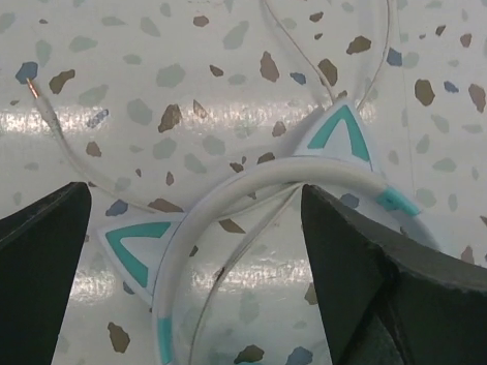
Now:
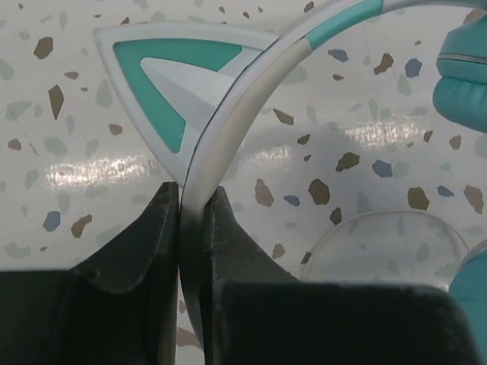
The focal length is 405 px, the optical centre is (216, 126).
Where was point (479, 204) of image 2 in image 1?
[481, 103]
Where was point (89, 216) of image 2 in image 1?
[71, 71]
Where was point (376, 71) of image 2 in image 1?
out of view
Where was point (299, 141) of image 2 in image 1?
[311, 18]
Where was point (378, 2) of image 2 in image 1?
moved
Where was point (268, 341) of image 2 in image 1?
on the gripper
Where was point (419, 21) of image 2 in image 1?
out of view
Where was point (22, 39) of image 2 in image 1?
out of view
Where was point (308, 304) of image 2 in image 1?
on the gripper
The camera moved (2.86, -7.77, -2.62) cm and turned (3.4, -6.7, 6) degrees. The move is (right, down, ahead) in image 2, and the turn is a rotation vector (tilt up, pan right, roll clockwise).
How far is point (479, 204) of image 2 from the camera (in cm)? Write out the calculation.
Match in image 1: (481, 103)
Lens distortion: small
With the camera's turn undone = (481, 103) rotated by (-3.4, 6.7, -6) degrees = (550, 94)
Disparity in y = 94 − 204 = -110 px
Pixels from centre = 94 − 126 = -32 px
Depth = (focal length × move down − pixels from centre × move ahead) ÷ disparity = (405 × (-7.77) − (-32) × (-2.62)) ÷ (-110) = (-3146.85 − 83.84) ÷ (-110) = -3230.69 ÷ (-110) = 29.4 cm
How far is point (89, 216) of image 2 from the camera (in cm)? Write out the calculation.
Match in image 1: (71, 71)
Lens distortion: small
With the camera's turn undone = (71, 71) rotated by (-3.4, 6.7, -6) degrees = (120, 109)
Disparity in y = 109 − 216 = -107 px
Pixels from centre = 109 − 126 = -17 px
Depth = (focal length × move down − pixels from centre × move ahead) ÷ disparity = (405 × (-7.77) − (-17) × (-2.62)) ÷ (-107) = (-3146.85 − 44.54) ÷ (-107) = -3191.39 ÷ (-107) = 29.8 cm
